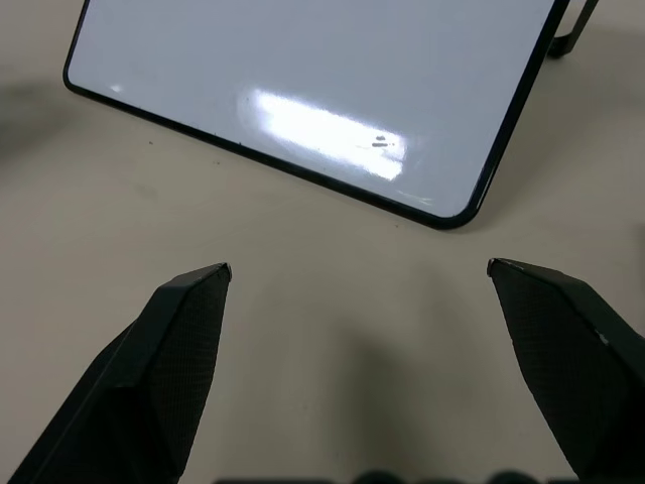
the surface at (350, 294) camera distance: 6.0 in.
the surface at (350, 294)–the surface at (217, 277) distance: 2.7 in.
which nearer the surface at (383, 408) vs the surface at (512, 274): The surface at (512, 274).
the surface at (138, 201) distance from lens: 7.7 in.
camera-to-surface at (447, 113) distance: 6.6 in.
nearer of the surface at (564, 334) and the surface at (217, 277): The surface at (564, 334).
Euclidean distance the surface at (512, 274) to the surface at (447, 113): 3.9 in.
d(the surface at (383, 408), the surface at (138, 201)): 5.8 in.
